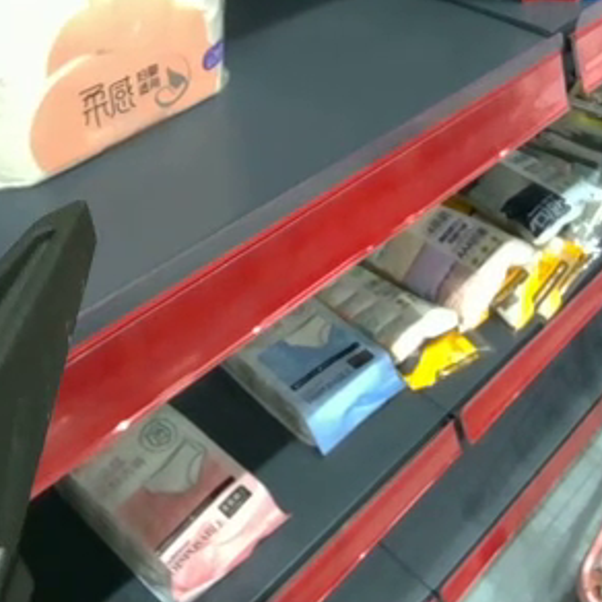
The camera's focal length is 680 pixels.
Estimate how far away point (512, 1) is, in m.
0.47
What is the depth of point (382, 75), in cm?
39.8
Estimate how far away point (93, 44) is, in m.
0.30
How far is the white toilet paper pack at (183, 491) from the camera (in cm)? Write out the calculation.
True span ≈ 12.7 cm
Edges: (118, 552), (224, 454)
Span in the image = √((224 − 118)² + (552 − 454)²) = 144 px
Distance from the camera = focal length × true span ÷ span in the image = 680 × 12.7 ÷ 144 = 60.0 cm
